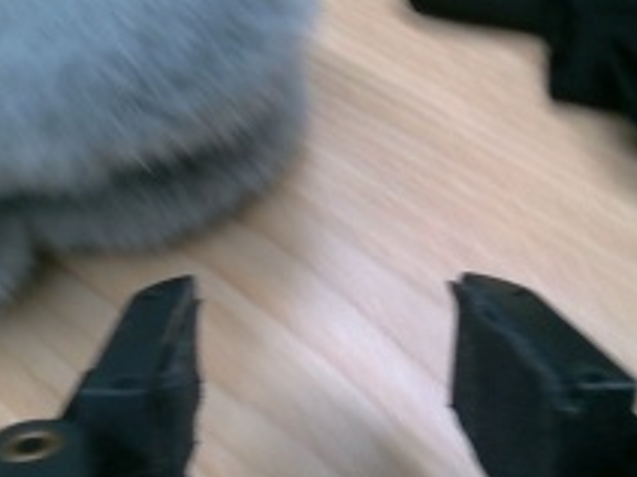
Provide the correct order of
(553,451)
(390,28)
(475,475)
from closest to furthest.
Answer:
1. (553,451)
2. (475,475)
3. (390,28)

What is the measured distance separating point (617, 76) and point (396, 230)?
6.4 cm

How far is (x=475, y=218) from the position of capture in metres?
0.152

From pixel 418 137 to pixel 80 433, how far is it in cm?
11.9

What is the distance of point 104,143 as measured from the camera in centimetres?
11.6

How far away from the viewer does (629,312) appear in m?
0.140

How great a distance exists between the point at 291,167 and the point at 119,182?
0.143ft

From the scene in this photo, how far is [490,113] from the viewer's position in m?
0.169

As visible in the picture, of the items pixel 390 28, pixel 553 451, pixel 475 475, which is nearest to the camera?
pixel 553 451

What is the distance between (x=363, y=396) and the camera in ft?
0.422

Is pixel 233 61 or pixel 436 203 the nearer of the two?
pixel 233 61

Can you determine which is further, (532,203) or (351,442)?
(532,203)

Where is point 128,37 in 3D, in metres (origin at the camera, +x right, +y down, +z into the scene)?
(-0.033, -0.035, 0.113)

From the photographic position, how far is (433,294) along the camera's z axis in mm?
141

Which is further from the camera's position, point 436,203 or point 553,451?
point 436,203

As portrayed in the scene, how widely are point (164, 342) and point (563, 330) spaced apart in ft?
0.158

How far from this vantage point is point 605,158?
0.163 metres

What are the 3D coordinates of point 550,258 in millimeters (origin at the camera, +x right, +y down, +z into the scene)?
(50, 5, 147)

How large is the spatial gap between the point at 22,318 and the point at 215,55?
6.8 cm

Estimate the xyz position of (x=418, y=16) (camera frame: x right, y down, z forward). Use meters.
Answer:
(0.027, -0.061, 0.188)

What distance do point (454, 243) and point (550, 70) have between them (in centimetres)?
5.7

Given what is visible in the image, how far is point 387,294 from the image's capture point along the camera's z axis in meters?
0.141

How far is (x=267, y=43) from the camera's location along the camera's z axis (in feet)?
0.416
